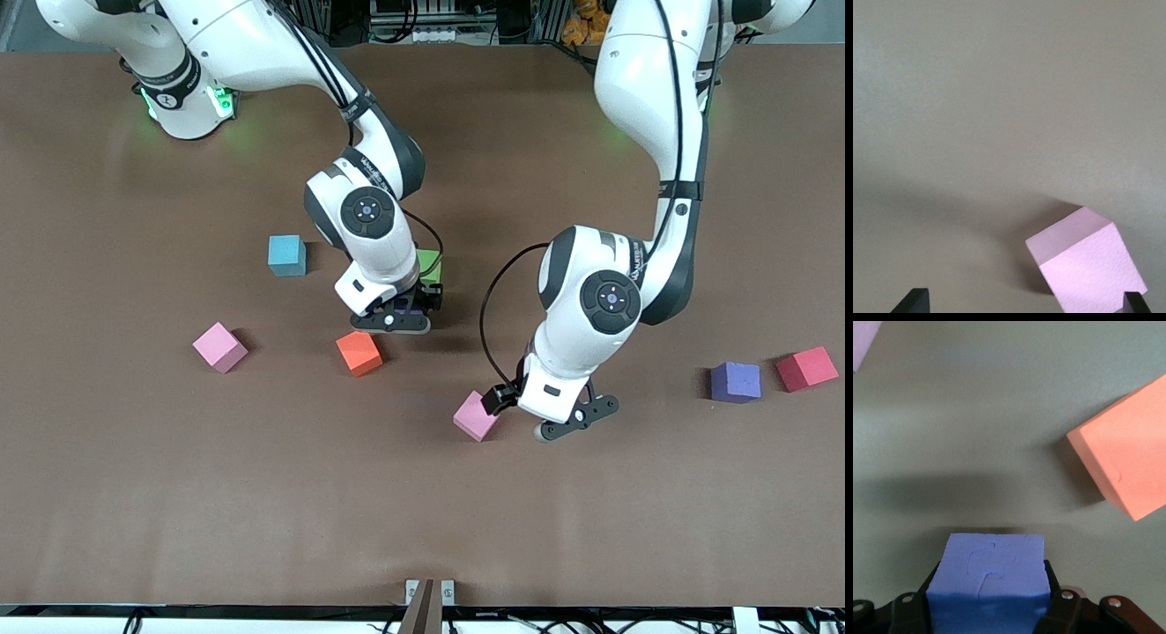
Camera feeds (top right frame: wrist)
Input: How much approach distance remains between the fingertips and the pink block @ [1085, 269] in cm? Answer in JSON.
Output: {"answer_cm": 6.2}
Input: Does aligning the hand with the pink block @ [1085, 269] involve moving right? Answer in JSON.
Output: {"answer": true}
